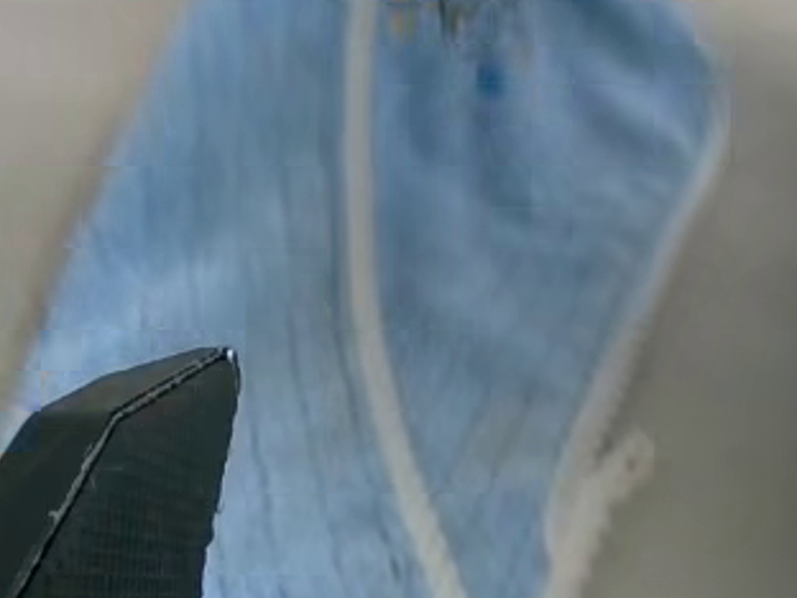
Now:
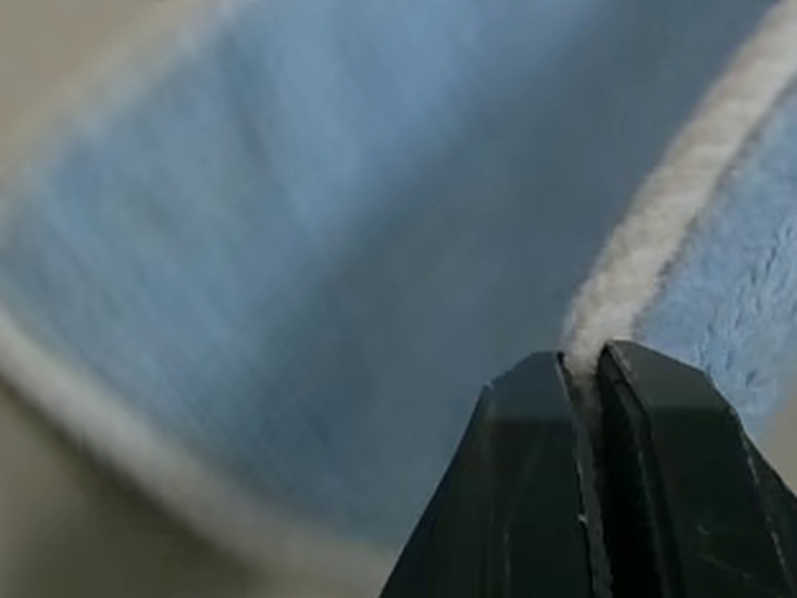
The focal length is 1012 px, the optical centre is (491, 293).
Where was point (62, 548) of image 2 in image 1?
out of view
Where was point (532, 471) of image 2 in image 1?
on the gripper
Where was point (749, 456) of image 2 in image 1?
on the gripper
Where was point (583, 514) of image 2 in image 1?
on the gripper
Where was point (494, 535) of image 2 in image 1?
on the gripper
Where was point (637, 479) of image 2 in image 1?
on the gripper
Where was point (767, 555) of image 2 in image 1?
on the gripper
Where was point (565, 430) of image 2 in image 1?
on the gripper
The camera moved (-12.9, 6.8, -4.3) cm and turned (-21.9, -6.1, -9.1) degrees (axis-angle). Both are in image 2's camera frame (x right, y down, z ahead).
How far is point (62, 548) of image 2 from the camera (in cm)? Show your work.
In image 1: out of view, so can't triangulate
Depth by eye ≈ 16.8 cm
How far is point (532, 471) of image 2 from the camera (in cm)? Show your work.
In image 1: it moves with the camera, so can't triangulate
Depth by eye ≈ 7.3 cm
